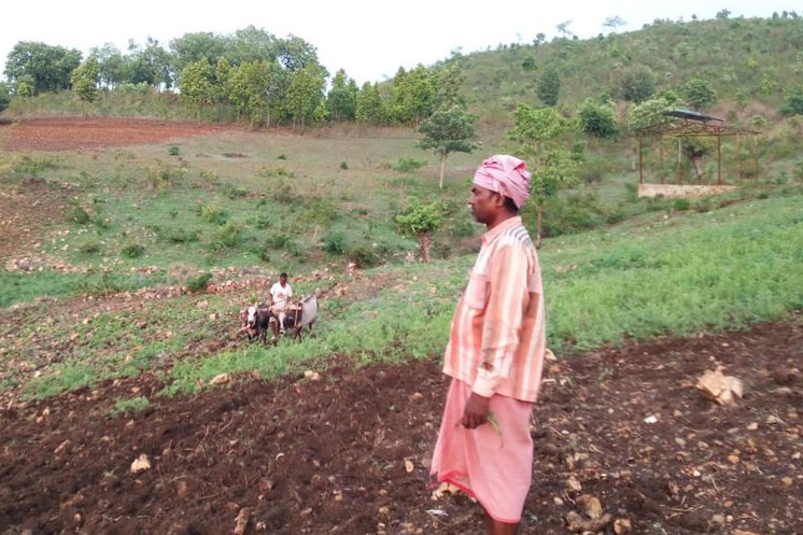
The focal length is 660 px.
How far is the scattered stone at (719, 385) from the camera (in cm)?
386.5
